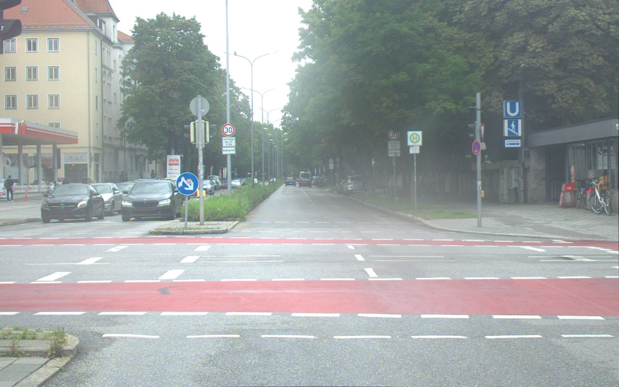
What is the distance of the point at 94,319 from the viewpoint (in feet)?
38.2

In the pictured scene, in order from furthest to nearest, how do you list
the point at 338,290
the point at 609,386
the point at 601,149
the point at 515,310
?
the point at 601,149 > the point at 338,290 > the point at 515,310 > the point at 609,386

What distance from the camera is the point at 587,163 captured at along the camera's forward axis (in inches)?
1651

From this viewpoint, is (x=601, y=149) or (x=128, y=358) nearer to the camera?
(x=128, y=358)

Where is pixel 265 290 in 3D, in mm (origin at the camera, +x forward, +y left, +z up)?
(14558, 558, -1321)

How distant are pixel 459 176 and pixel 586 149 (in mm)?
31113

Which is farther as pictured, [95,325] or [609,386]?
[95,325]

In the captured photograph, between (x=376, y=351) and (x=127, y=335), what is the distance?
2.36 m

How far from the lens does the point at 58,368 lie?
841 cm

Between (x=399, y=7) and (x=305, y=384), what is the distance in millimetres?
39744

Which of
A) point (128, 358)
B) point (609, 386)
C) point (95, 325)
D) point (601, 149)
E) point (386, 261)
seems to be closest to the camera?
point (609, 386)

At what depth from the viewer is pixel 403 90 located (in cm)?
4681

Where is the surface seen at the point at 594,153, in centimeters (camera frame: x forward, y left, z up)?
(4054, -1055, 133)

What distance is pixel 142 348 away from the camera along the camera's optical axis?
9.62m

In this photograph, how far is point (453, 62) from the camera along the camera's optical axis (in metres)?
49.6

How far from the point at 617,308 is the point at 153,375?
20.6 ft

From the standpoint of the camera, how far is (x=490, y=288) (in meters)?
14.8

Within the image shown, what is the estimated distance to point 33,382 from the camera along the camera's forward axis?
7858 mm

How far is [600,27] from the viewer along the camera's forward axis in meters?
45.3

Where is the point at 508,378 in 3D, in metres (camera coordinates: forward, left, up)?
(8.35, -1.52, -1.42)

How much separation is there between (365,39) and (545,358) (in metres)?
38.3

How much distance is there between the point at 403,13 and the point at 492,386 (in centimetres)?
3957

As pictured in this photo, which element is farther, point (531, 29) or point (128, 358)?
point (531, 29)
